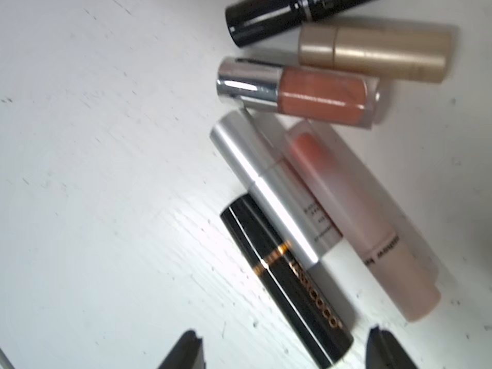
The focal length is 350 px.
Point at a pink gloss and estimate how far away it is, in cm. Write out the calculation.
Position in the image: (355, 213)
Endpoints: (342, 233), (377, 207)
Apparent size = sqrt((377 - 342)^2 + (233 - 207)^2) = 44 px
True size: about 1.9 cm
Distance = focal length * true size / apparent size = 350 * 1.9 / 44 = 15.1 cm
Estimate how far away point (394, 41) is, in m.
0.15
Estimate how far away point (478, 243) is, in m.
0.15
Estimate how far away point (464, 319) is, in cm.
15.0
